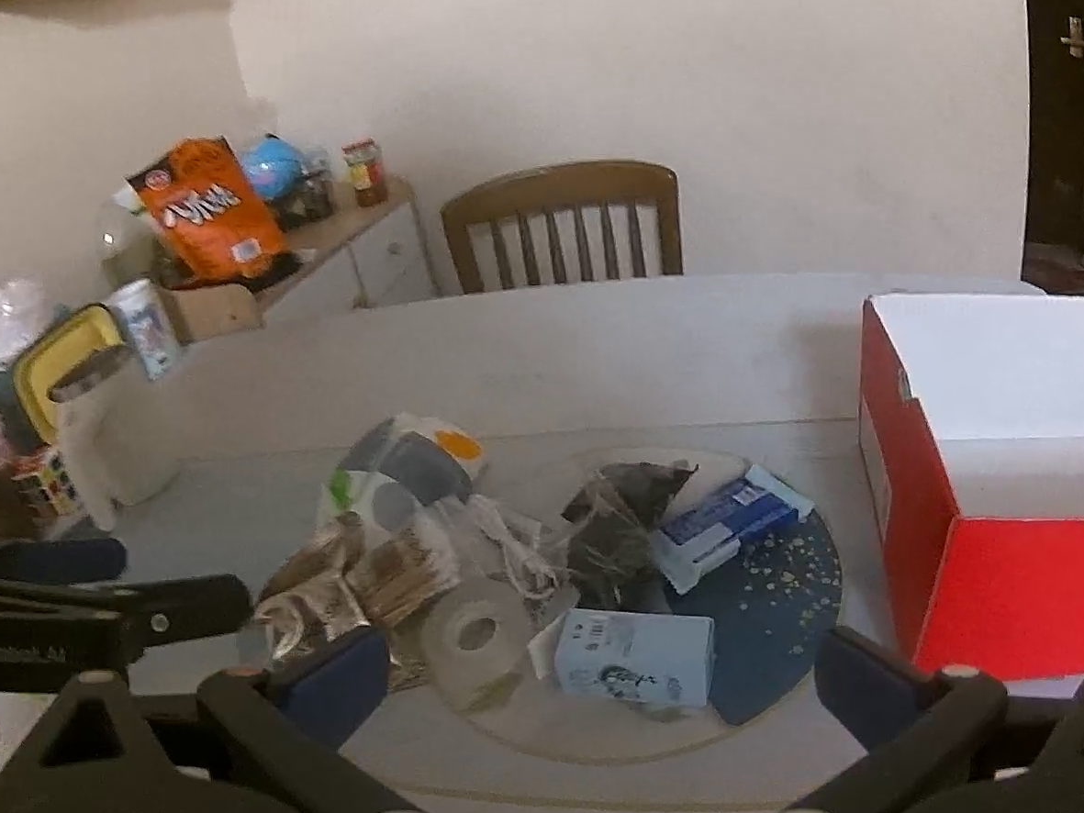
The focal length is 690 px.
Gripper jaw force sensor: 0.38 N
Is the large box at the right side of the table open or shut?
The large box is open.
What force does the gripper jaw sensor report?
The gripper jaw sensor reports 0.38 N.
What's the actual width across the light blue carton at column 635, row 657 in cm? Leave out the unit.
4.0
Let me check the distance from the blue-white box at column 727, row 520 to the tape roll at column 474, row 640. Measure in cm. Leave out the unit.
14.8
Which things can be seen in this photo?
In view are a table, a wooden chair, a red box, a roll of tape, a light blue box, a blue and white package, various wrappers, an orange bag and a jar.
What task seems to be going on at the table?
The gripper seems to be about to pick up or sort the items gathered on the table, perhaps to put them in the box.
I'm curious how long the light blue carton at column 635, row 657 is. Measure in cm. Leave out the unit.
6.9
